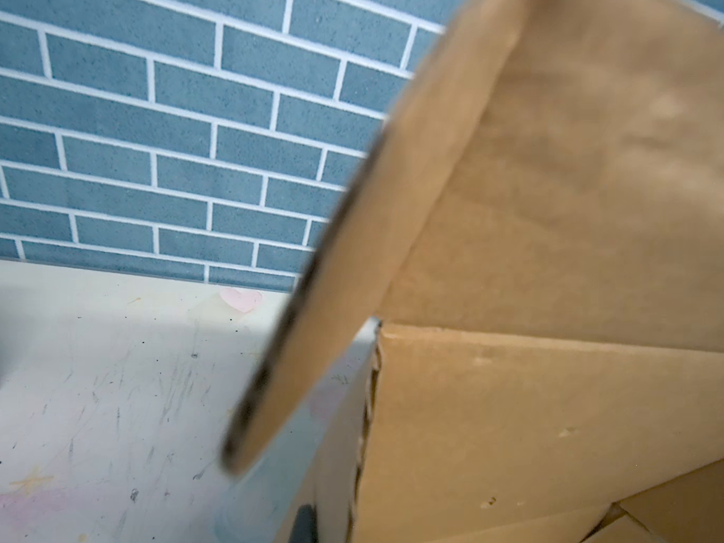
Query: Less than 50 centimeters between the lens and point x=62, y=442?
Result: Yes.
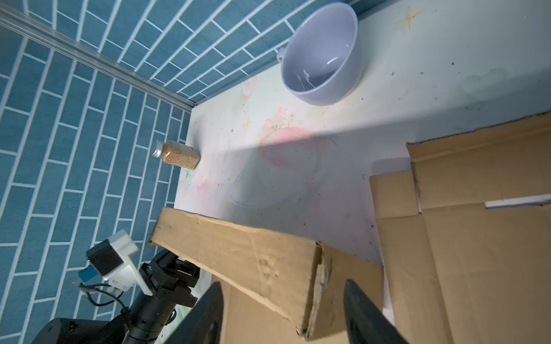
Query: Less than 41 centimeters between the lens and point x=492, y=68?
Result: Yes.
